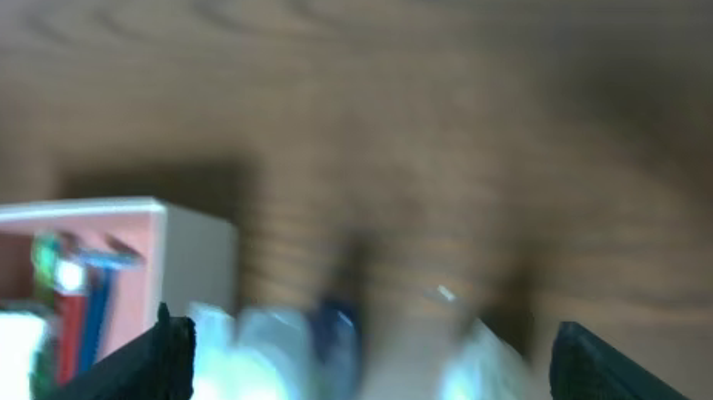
**Question:** Work out whether the spot at pixel (570, 391) or the spot at pixel (80, 268) is the more distant one.
**Answer:** The spot at pixel (80, 268) is deeper.

**Question:** Quick one: the spot at pixel (367, 182) or the spot at pixel (569, 317), which is farther out from the camera?
**Answer:** The spot at pixel (367, 182) is further away.

**Question:** Find the real distance, not the image one, between the spot at pixel (672, 223) and the spot at pixel (277, 20).
**Answer:** Roughly 33 cm in a straight line.

**Question:** quick q: the spot at pixel (277, 20) under 30 cm from the cam? True or false?
**Answer:** false

